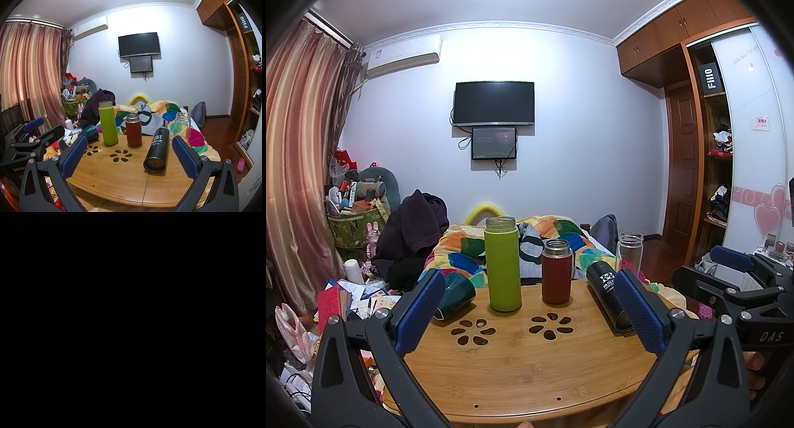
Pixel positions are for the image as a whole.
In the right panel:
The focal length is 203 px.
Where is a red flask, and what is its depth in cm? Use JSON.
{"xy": [556, 272], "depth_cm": 37.3}
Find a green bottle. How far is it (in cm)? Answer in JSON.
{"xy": [503, 265], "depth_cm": 35.1}
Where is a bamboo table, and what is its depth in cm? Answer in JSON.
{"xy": [523, 369], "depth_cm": 21.9}
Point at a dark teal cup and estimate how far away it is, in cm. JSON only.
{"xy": [456, 294], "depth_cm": 33.7}
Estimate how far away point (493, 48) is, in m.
1.530
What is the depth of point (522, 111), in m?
1.698
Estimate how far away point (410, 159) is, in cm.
164.8
